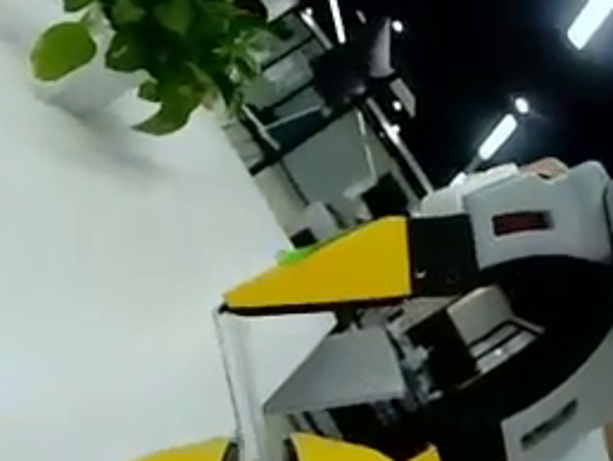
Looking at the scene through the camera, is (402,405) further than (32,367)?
Yes

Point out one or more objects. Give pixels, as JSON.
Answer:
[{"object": "clear divider", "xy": [250, 367]}]

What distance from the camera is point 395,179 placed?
5.915 m

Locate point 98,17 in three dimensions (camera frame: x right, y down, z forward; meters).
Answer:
(-0.260, -0.272, 0.557)

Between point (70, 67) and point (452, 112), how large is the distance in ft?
17.898

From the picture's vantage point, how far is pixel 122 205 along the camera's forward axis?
2.128 ft

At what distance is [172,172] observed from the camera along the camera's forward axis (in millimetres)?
969

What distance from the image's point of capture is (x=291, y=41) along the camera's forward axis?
5377 millimetres

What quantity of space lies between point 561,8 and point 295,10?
126.39 inches

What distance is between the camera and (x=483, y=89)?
4703 millimetres

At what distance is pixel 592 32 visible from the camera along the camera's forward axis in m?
2.304

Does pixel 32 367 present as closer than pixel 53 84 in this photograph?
Yes

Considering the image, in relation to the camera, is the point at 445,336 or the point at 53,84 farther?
the point at 445,336

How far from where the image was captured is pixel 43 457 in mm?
281

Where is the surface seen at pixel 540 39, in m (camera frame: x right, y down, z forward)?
(1.916, -1.508, 3.517)

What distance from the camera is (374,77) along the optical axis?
219.3 cm

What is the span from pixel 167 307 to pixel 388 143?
18.570ft

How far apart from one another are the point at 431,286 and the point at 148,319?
1.538 feet
